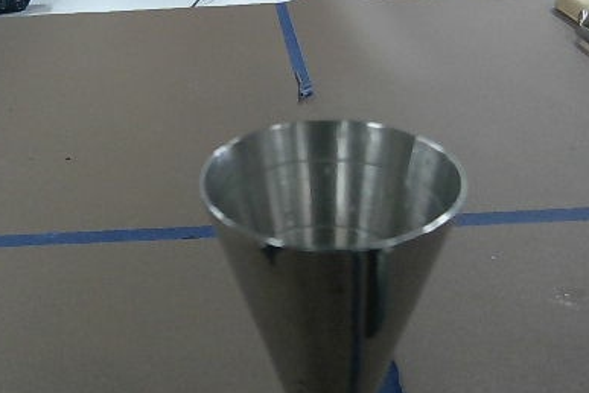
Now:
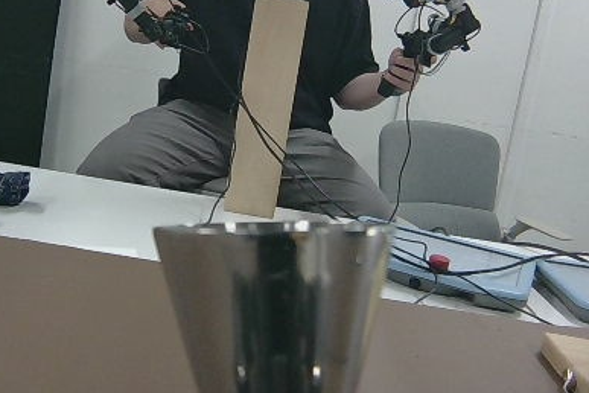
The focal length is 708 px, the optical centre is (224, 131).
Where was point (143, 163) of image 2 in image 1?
out of view
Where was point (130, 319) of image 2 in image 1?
[158, 52]
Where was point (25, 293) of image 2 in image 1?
[54, 52]
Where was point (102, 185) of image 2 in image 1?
out of view
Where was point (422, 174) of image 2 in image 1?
out of view
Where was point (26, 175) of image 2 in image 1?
out of view
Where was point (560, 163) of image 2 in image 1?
out of view
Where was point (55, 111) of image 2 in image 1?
out of view
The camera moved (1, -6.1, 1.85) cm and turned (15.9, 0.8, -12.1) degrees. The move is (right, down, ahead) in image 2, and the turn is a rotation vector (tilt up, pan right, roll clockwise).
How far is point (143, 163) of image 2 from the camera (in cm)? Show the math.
Match in image 1: out of view, so can't triangulate
Estimated depth ~ 144.5 cm
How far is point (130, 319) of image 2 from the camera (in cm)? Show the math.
Match in image 1: (158, 52)
Lens distortion: small
Corrected for the turn = (158, 52) rotated by (-15.9, -0.8, 12.1) degrees = (145, 235)
Disparity in y = 235 - 319 = -84 px
Pixels from centre = 235 - 131 = 104 px
Depth = (focal length * move down - pixels from centre * move ahead) / disparity = (708 * (-6.1) - 104 * 1.85) / (-84) = (-4318.8 - 192.4) / (-84) = -4511.2 / (-84) = 53.7 cm
